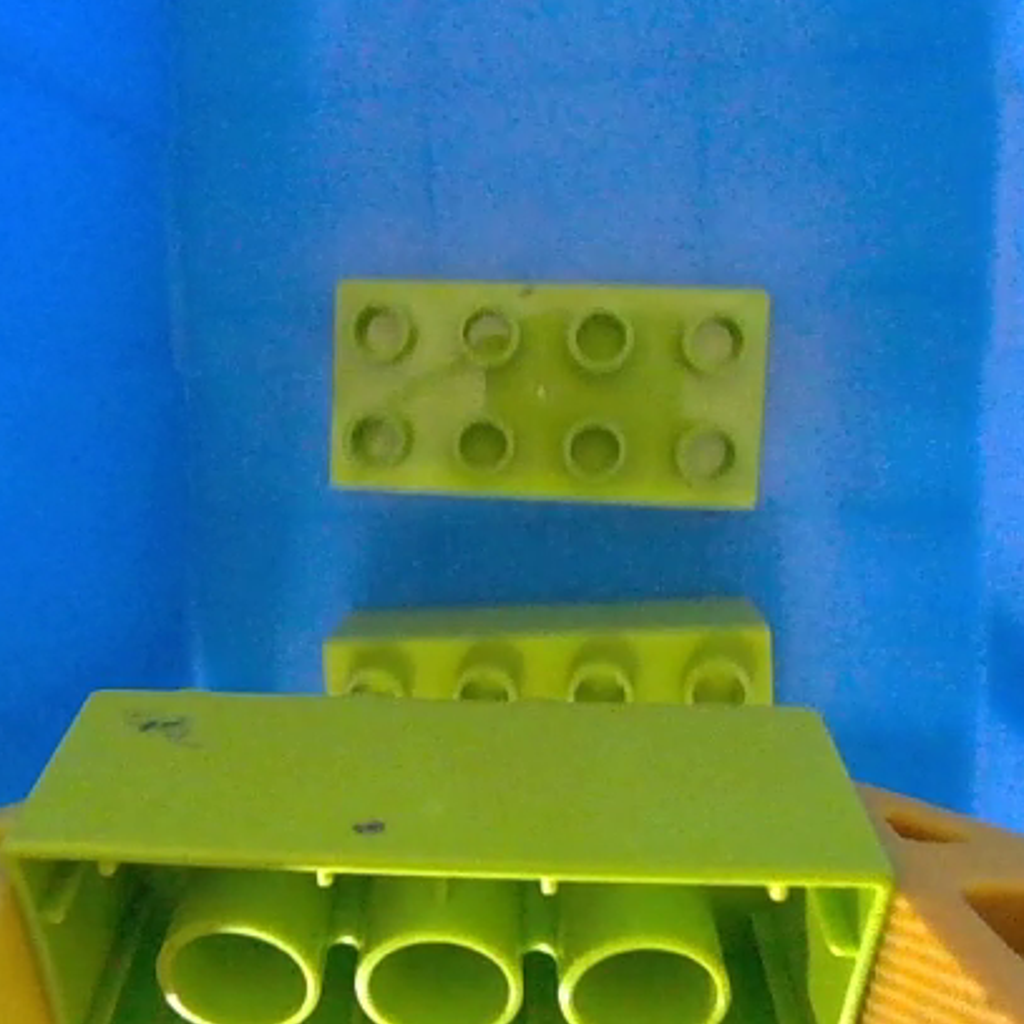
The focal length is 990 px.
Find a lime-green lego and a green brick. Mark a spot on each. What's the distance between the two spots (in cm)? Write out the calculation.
Lime-green lego: pixel (479, 388), depth ≈ 14.7 cm
Green brick: pixel (670, 652), depth ≈ 14.2 cm
Gap across the image ≈ 4.7 cm
Depth gap = 14.7 - 14.2 = 0.5 cm
Total distance = √(gap across the image² + depth gap²) = √(4.7² + 0.5²) = 4.7 cm
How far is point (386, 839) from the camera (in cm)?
7.1
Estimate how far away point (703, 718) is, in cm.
8.4
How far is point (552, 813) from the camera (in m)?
0.073
